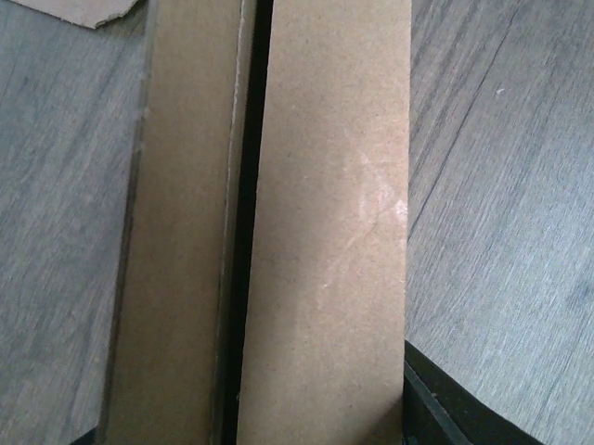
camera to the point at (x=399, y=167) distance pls around 7.2 cm
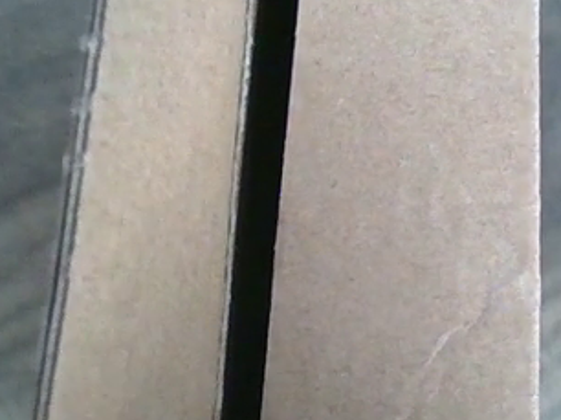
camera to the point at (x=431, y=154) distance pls around 7.0 cm
